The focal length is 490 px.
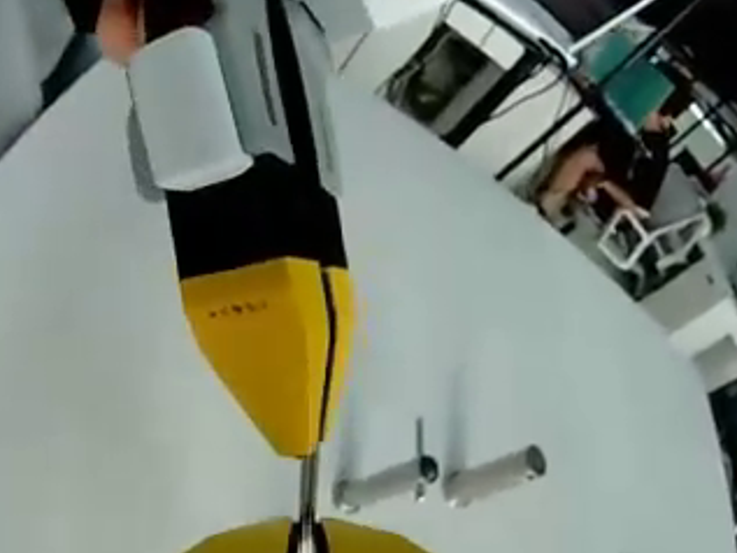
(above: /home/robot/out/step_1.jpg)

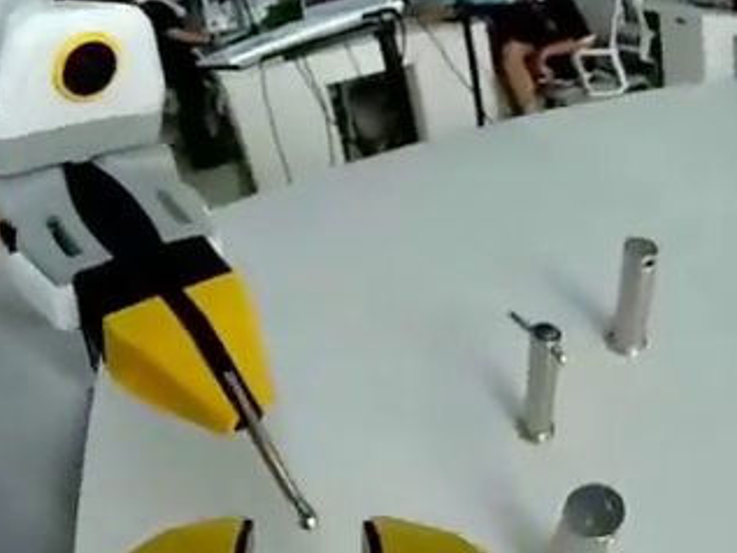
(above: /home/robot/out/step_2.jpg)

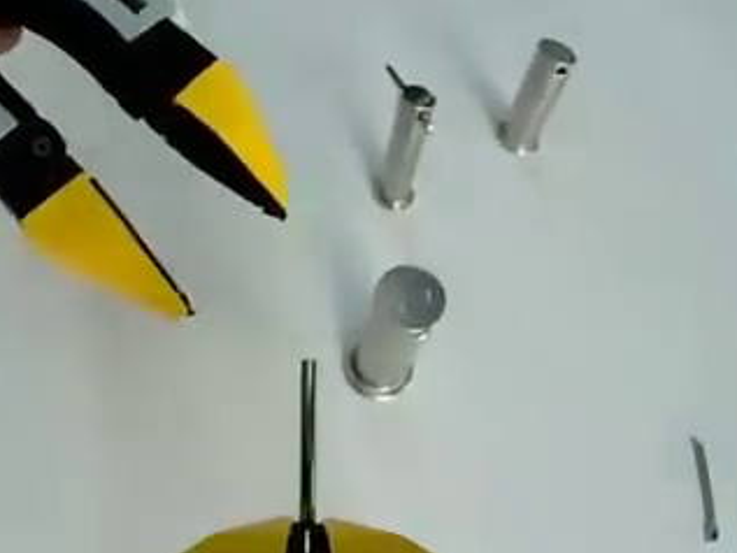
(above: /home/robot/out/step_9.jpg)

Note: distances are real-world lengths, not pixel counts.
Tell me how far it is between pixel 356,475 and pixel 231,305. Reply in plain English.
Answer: Best guess: 8.3cm.
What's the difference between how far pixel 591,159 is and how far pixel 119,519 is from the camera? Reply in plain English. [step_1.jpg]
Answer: Something like 196.8cm.
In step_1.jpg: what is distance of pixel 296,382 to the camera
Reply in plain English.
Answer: I'd say 10.0cm.
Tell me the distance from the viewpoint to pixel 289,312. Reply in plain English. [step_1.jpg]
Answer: That's 9.6cm.
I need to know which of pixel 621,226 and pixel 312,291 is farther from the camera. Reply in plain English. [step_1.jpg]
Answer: That's pixel 621,226.
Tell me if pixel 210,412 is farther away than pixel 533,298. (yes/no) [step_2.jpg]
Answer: No.
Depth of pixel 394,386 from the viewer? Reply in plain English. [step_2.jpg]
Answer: 27.1cm, roughly.
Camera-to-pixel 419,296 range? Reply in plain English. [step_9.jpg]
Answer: It's about 13.3cm away.
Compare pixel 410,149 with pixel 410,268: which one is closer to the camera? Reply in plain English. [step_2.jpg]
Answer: Pixel 410,268 is nearer the lens.
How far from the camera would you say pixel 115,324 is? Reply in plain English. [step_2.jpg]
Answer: 12.6cm from the camera.
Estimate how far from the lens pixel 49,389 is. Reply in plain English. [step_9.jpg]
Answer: Pixel 49,389 sits about 16.4cm away.
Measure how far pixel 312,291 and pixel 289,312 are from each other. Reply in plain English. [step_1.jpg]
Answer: Around 0.9cm, point to point.
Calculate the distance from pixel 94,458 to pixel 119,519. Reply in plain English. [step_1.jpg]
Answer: Looks like 2.8cm.
